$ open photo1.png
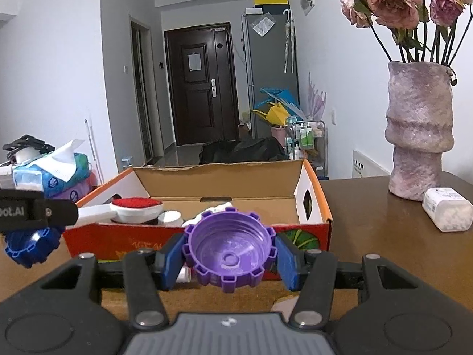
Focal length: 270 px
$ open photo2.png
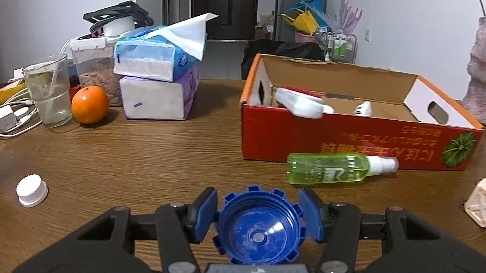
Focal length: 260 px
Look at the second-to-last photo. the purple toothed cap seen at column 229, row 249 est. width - 46 millimetres
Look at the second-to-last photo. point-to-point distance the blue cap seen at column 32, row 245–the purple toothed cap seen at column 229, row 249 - 132 millimetres
